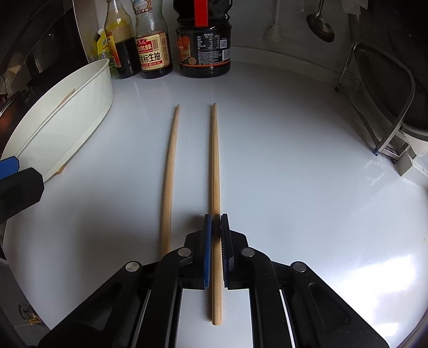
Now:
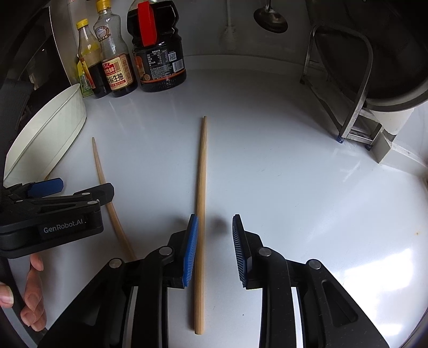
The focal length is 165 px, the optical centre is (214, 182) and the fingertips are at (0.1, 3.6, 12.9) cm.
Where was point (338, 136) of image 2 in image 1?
[374, 149]
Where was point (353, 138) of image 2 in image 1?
[385, 152]
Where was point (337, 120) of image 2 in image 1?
[375, 135]
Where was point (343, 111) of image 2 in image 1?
[374, 123]
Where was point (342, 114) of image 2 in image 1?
[376, 128]
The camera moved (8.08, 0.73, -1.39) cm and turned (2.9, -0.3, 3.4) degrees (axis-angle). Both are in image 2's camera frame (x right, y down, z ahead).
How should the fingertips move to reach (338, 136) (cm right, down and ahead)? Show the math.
In image 1: (374, 149)
Lens distortion: too large to triangulate
Estimated depth ≈ 18.5 cm
Right of the camera ≈ 18.2 cm
Down from the camera ≈ -6.8 cm
Offset = (right, down, depth) - fingertips = (18.2, -6.8, 18.5) - (0.1, 3.6, 12.9) = (18.1, -10.4, 5.6) cm
Is that point where the fingertips would close? no
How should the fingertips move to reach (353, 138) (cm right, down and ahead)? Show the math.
In image 1: (385, 152)
Lens distortion: too large to triangulate
Estimated depth ≈ 17.3 cm
Right of the camera ≈ 20.5 cm
Down from the camera ≈ -6.6 cm
Offset = (right, down, depth) - fingertips = (20.5, -6.6, 17.3) - (0.1, 3.6, 12.9) = (20.4, -10.2, 4.4) cm
Is that point where the fingertips would close? no
